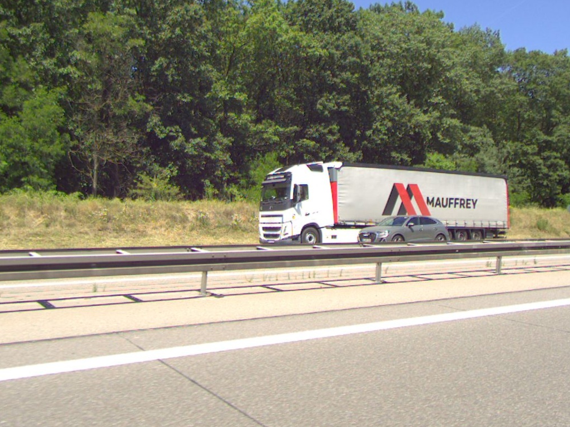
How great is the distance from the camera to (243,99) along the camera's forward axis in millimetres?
50712

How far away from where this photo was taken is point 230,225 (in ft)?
109

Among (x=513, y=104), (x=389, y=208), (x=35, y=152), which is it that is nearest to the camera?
(x=389, y=208)

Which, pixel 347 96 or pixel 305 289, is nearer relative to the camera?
pixel 305 289

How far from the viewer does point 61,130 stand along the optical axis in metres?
36.0

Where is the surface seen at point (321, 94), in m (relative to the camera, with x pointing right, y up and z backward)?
(3.40, 11.29, -54.50)

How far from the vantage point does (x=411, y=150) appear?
68.0 m

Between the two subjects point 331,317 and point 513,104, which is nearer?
point 331,317

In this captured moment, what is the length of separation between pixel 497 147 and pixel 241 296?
67156mm

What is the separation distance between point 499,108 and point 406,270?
74.4m

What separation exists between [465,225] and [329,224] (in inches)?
240

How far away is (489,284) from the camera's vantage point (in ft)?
35.0

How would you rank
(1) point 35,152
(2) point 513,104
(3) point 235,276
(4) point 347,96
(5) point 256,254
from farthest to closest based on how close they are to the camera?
(2) point 513,104
(4) point 347,96
(1) point 35,152
(3) point 235,276
(5) point 256,254

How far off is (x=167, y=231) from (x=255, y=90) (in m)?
32.2

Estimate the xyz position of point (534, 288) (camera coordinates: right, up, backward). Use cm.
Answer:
(435, -127, -1034)

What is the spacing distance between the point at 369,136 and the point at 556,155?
1153 inches

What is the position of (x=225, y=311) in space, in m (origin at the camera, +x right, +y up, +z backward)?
(-0.83, -1.29, -7.47)

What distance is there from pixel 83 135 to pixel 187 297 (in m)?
36.9

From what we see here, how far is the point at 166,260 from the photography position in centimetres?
812

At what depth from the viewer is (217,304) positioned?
298 inches

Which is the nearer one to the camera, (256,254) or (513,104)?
(256,254)

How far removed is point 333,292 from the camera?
9107mm

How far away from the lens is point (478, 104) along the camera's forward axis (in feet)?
263
